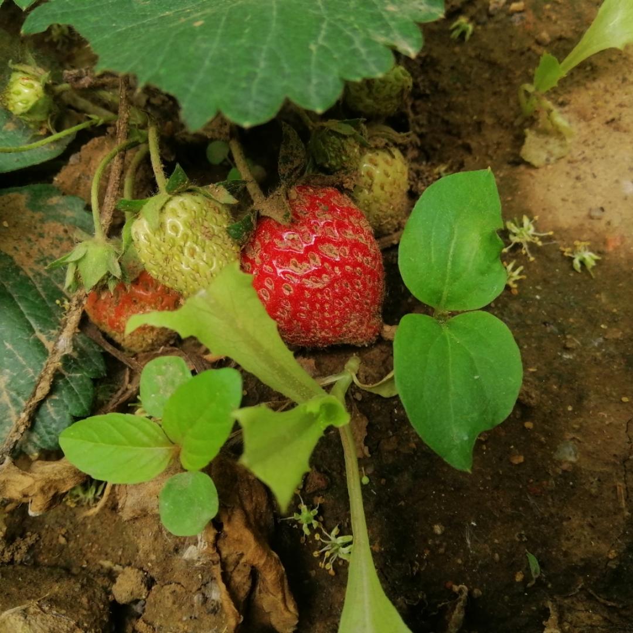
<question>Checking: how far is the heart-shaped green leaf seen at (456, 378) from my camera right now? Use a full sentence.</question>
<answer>The distance between the lens and the heart-shaped green leaf seen at (456, 378) is 14.8 centimetres.</answer>
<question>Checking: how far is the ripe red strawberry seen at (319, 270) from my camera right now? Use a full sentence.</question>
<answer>The distance between the lens and the ripe red strawberry seen at (319, 270) is 17.1 centimetres.</answer>
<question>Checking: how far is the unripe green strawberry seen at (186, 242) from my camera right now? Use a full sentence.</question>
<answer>The distance between the lens and the unripe green strawberry seen at (186, 242) is 16.6 centimetres.</answer>
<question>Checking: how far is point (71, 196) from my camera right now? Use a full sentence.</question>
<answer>The distance between the lens and point (71, 196) is 20.0 centimetres.</answer>
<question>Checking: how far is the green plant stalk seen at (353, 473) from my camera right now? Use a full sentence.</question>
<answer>The distance between the lens and the green plant stalk seen at (353, 473) is 16.0 centimetres.</answer>
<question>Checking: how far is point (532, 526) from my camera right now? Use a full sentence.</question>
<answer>The distance between the lens and point (532, 526) is 16.6 centimetres.</answer>
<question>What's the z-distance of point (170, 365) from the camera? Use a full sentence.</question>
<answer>Point (170, 365) has a depth from the camera of 15.6 centimetres.</answer>
